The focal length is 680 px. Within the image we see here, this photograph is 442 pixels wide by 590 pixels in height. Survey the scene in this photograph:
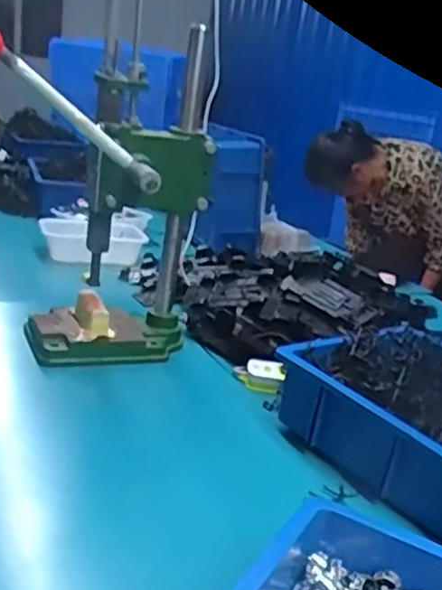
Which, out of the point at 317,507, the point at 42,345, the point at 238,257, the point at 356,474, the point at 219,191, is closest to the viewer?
the point at 317,507

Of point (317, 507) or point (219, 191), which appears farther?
point (219, 191)

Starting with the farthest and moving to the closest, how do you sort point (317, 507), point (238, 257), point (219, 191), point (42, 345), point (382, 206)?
1. point (382, 206)
2. point (219, 191)
3. point (238, 257)
4. point (42, 345)
5. point (317, 507)

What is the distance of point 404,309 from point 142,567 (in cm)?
72.1

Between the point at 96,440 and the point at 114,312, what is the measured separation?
25.9 cm

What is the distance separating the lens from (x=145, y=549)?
98.3 cm

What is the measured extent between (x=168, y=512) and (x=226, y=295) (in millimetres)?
510

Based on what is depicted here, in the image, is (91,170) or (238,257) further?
(238,257)

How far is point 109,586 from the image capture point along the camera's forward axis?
3.084ft

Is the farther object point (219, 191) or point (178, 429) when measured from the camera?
point (219, 191)

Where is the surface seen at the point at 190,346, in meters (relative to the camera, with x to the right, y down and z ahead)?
(-0.056, 0.094, 1.235)

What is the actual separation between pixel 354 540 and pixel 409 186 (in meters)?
2.126

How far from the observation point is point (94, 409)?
1094 millimetres

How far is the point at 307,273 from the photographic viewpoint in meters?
1.388

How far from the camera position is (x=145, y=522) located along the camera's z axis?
3.308ft

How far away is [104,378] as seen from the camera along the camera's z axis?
1.109 m

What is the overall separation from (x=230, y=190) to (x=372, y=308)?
0.783 m

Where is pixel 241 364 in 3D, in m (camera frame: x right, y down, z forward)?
(0.035, 0.118, 1.152)

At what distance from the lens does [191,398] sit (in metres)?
1.100

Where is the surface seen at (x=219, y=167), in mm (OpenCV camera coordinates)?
(-7, -344, 1930)

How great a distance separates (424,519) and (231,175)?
130.5 centimetres

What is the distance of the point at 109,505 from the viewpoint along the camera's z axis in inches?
40.27

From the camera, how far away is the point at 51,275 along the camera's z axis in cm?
175.2
